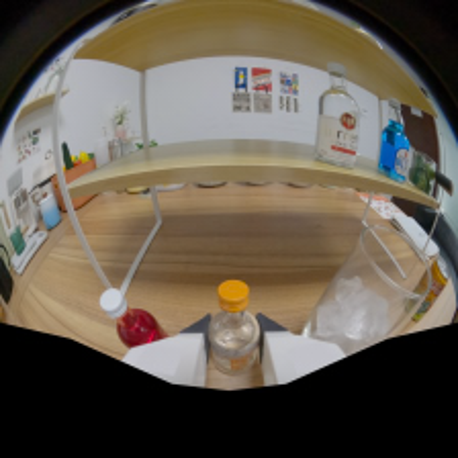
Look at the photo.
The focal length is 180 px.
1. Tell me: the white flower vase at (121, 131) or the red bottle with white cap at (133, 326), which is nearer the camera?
The red bottle with white cap.
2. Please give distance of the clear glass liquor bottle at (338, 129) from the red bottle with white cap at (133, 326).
About 20.8 centimeters.
